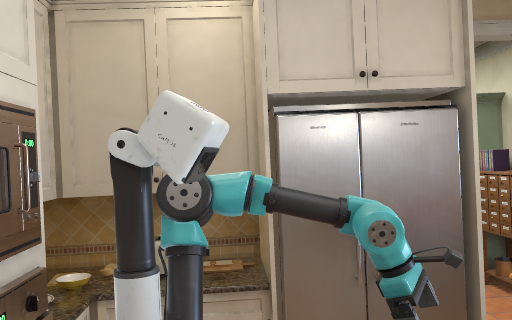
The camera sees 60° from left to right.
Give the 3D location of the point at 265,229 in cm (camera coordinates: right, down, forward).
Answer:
(4.9, 36.2, 229.9)

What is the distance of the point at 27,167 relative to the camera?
1318 millimetres

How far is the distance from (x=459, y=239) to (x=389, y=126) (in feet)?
2.146

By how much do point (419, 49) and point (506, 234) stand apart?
3165 mm

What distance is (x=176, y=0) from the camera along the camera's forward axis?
7.950 feet

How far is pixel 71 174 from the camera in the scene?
2.401 m

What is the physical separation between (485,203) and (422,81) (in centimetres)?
326.6

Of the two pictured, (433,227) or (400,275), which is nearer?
(400,275)

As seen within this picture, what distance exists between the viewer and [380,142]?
84.19 inches

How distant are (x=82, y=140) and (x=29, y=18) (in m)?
0.979

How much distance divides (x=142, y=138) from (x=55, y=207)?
2.509 meters

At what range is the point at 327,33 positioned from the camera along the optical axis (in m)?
2.127

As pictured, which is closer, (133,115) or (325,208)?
(325,208)

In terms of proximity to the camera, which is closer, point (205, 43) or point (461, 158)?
point (461, 158)

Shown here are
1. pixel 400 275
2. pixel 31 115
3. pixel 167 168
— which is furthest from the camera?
pixel 31 115

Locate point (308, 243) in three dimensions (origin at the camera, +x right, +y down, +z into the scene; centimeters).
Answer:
(25.2, 40.0, 211.6)

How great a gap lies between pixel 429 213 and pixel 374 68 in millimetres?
755

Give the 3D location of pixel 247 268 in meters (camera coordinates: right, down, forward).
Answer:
(-0.048, 0.611, 2.487)

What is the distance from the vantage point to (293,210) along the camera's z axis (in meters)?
0.874

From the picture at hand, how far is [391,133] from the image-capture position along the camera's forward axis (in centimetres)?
214.2

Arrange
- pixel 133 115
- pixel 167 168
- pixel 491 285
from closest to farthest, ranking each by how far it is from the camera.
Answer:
pixel 167 168
pixel 133 115
pixel 491 285

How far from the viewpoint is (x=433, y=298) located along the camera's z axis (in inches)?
33.83

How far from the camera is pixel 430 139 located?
7.068 feet
